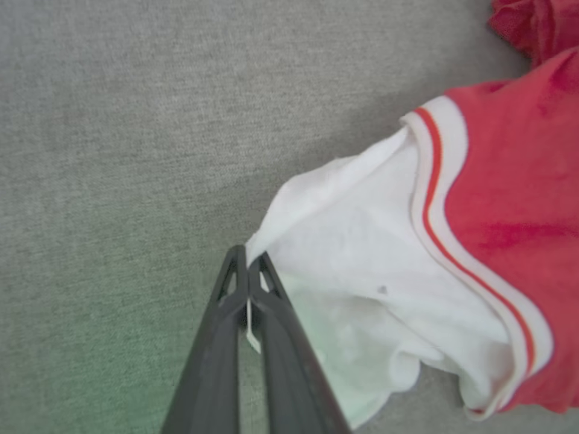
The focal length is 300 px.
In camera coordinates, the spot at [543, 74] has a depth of 15 centimeters.
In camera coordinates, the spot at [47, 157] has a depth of 11 centimeters.
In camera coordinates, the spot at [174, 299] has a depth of 11 centimeters.
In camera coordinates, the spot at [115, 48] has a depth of 13 centimeters.
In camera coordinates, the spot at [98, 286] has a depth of 11 centimeters.
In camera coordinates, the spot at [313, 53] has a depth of 16 centimeters.
